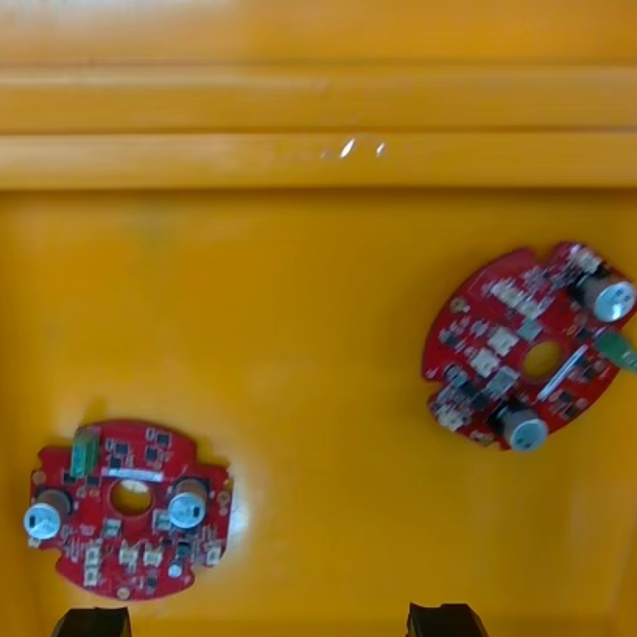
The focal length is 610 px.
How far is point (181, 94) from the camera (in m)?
0.17
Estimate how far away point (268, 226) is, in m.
0.24
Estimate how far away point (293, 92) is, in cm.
16.4
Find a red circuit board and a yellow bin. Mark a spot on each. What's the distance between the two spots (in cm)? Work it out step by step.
Red circuit board: pixel (94, 544), depth ≈ 28.4 cm
Yellow bin: pixel (257, 176), depth ≈ 17.2 cm
Gap in the image plane ≈ 16.2 cm
Depth gap = 28.4 − 17.2 = 11.2 cm
Total distance = √(gap in the image plane² + depth gap²) = √(16.2² + 11.2²) = 19.7 cm
